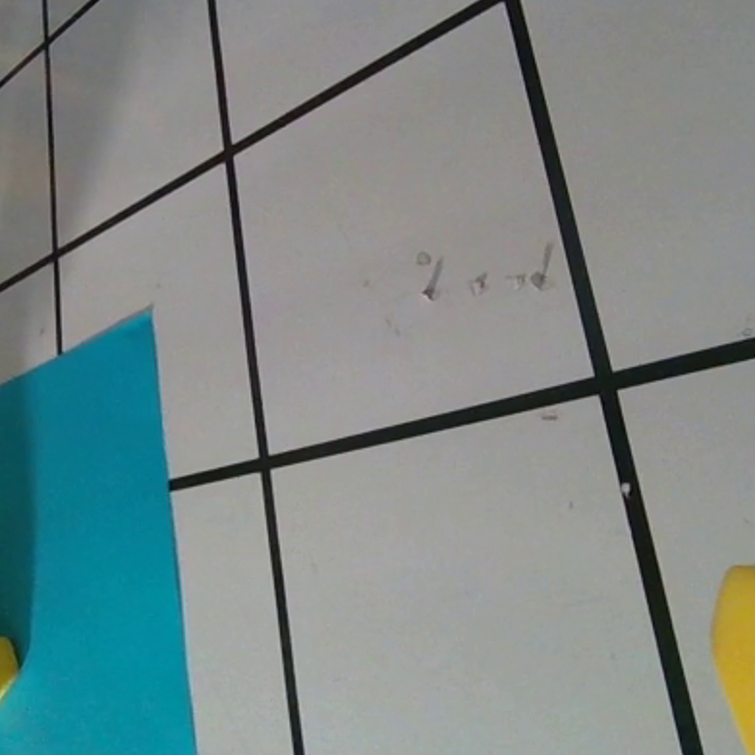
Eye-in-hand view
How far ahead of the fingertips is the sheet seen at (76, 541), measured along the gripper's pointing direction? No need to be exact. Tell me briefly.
Something like 14 cm.
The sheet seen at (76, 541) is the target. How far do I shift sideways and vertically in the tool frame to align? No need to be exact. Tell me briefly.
You'd move 9 cm to the left and 12 cm down.
